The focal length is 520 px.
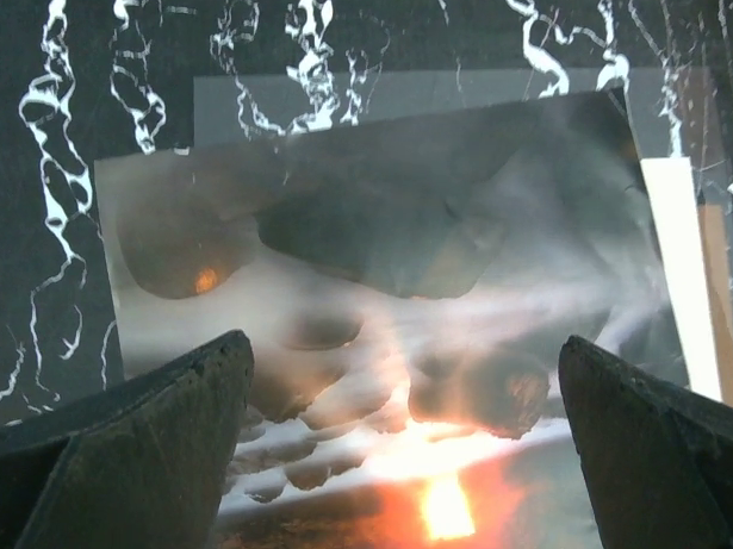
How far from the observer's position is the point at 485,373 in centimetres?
27.1

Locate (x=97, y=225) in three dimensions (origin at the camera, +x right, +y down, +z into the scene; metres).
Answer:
(-0.140, -0.025, 0.281)

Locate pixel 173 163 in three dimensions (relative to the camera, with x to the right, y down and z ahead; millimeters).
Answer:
(-101, -58, 281)

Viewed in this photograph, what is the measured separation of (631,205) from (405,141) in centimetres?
13.4

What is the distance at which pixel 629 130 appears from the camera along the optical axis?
28.8 cm

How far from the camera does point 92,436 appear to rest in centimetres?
7.8

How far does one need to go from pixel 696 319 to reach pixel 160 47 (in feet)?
1.106

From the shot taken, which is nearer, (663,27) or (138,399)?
(138,399)

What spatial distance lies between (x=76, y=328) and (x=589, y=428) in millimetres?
254

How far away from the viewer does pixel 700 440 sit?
0.073 meters

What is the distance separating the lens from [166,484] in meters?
0.100

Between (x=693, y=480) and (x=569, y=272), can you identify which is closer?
(x=693, y=480)

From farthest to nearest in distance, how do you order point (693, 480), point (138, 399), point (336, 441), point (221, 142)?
point (221, 142) → point (336, 441) → point (138, 399) → point (693, 480)

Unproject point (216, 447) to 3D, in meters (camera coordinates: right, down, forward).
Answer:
(-0.035, 0.041, 0.124)

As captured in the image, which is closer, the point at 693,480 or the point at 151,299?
the point at 693,480

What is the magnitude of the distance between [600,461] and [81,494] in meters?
0.101

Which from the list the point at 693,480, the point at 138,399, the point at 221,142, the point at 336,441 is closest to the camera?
the point at 693,480

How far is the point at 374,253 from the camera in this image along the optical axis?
27.8cm

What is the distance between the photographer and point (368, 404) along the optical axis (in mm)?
268

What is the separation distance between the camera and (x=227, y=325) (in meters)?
0.273

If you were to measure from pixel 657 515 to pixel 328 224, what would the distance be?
218 millimetres

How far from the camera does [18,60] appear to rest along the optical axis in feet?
0.960

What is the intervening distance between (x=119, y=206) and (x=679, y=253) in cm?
30.8
